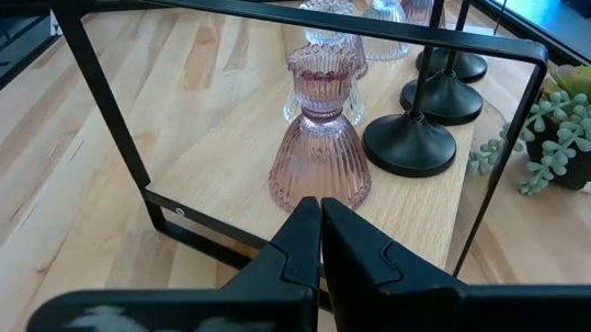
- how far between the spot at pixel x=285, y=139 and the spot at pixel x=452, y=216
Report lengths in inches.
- roughly 4.5 inches
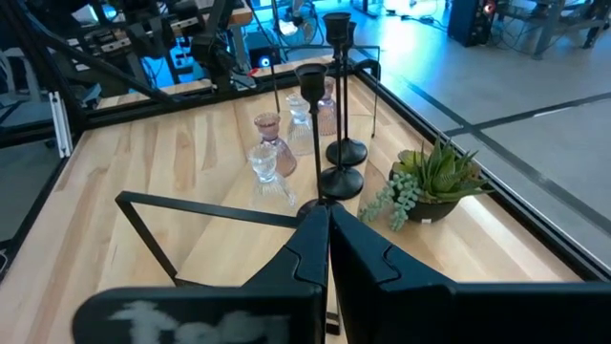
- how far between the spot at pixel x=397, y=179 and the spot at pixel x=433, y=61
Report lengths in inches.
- roughly 118.9 inches
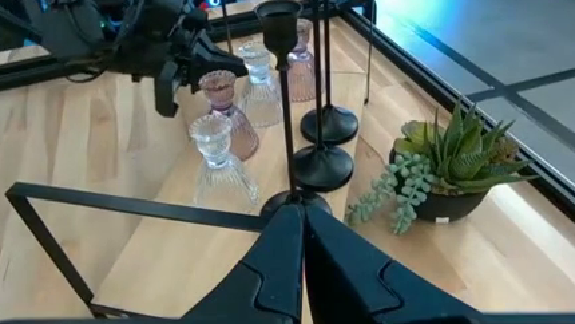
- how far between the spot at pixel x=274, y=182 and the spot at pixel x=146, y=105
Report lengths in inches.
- roughly 12.7 inches
